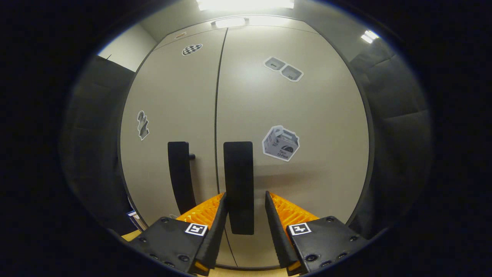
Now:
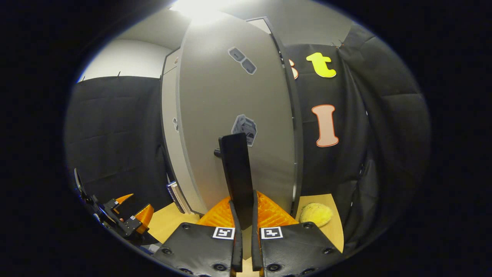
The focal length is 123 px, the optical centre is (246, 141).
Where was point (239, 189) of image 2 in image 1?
moved
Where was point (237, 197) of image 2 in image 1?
moved
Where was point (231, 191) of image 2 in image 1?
moved
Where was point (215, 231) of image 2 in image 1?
on the gripper
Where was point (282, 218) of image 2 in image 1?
on the gripper
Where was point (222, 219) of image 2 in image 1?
on the gripper
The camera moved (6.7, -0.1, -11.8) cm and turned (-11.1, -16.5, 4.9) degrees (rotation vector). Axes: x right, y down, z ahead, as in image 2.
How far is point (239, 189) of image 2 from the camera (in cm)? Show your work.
In image 1: it moved, so can't triangulate
Depth ≈ 12.5 cm
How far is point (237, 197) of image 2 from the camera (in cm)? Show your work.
In image 1: it moved, so can't triangulate
Depth ≈ 12.4 cm
